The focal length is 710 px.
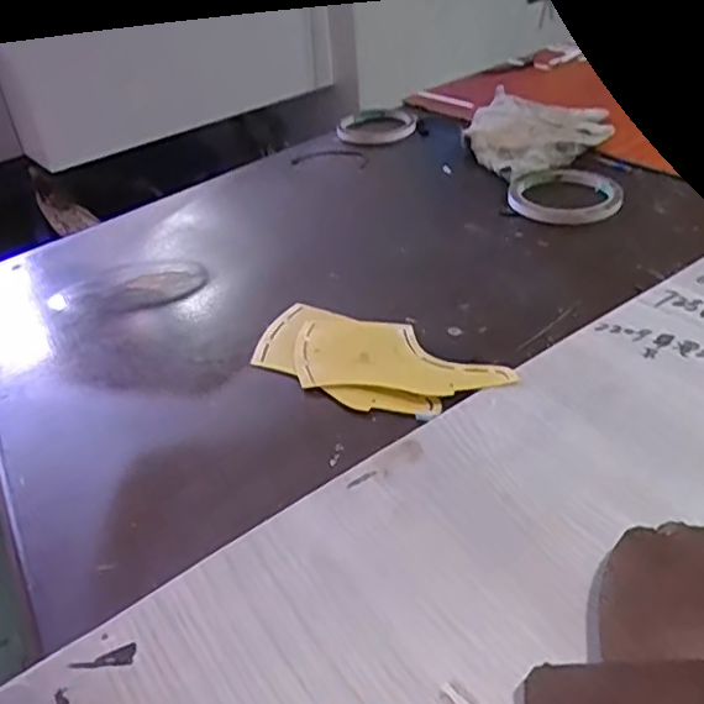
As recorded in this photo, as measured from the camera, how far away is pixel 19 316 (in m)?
0.76

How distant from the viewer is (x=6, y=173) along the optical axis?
66.18 inches

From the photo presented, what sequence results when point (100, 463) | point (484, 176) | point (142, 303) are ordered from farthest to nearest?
point (484, 176) → point (142, 303) → point (100, 463)

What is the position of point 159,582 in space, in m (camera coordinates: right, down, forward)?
(-0.088, 0.106, 0.324)

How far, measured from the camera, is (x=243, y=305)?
68.7 cm

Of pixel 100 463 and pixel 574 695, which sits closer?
pixel 574 695

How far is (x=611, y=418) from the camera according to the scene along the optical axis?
37.7 centimetres

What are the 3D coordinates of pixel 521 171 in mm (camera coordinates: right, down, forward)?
(156, -167, 650)

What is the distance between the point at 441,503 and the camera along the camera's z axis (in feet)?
1.13

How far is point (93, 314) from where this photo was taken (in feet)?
1.76

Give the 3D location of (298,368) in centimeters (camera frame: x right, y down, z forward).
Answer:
(-3.4, 1.1, 44.8)

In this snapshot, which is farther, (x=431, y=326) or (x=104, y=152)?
(x=104, y=152)

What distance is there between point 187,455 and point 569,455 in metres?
0.20

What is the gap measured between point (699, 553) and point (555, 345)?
0.17 metres

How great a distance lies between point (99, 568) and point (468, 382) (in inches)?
8.77

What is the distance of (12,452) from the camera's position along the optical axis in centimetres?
42.5

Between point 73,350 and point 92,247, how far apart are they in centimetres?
16.8

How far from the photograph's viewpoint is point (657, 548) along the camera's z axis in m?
0.30

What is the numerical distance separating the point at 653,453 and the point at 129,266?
437 mm

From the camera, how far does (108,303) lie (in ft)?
1.79

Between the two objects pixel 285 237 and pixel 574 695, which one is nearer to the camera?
pixel 574 695

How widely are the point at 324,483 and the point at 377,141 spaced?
0.51m

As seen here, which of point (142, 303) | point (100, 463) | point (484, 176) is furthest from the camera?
point (484, 176)
